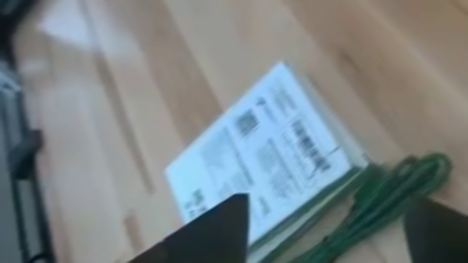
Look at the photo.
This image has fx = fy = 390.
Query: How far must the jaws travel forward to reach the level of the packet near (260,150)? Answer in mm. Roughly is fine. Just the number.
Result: 123
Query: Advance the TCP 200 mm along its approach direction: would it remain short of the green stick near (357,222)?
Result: No.
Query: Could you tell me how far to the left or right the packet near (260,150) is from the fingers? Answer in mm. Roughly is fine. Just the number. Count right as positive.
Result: -30
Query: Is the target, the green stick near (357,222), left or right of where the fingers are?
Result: right
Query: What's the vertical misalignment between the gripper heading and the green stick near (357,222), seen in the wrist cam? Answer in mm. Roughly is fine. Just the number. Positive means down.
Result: 60
